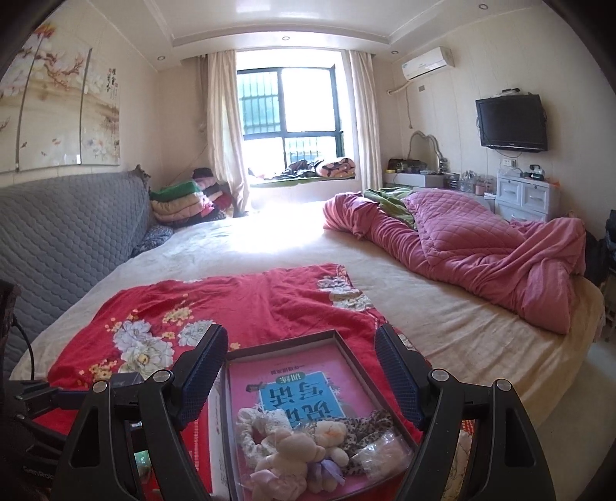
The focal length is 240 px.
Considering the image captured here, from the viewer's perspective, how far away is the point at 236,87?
2.206 meters

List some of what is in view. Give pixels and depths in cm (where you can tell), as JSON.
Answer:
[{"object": "curtained window", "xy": [289, 104]}, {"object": "wide bed", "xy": [270, 251], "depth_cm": 102.2}, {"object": "rumpled pink quilt", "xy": [481, 239], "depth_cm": 60.3}, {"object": "mirrored dressing table", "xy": [420, 174]}, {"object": "air conditioner", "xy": [426, 64]}, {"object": "wall-mounted television", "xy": [510, 120]}]

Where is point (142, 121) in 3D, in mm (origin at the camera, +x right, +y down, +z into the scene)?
(-1735, -1539, 1777)

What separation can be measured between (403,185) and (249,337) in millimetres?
2858

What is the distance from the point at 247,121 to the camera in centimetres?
311.5

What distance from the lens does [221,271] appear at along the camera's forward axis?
0.861m

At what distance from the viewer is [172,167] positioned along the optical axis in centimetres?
243.7

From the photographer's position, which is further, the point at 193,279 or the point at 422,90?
the point at 422,90

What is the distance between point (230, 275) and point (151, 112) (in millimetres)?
2653

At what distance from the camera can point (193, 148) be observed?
244.6cm

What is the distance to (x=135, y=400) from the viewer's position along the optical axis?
0.056m

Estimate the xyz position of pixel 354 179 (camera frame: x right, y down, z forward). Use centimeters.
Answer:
(69.5, -115.4, 306.1)

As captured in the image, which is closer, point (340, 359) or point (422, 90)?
point (340, 359)

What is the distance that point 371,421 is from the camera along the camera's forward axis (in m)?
0.252

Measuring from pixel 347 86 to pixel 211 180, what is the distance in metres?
2.199

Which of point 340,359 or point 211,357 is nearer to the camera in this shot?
point 211,357

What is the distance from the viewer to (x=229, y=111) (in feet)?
7.508

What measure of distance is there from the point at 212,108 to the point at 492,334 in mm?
3076
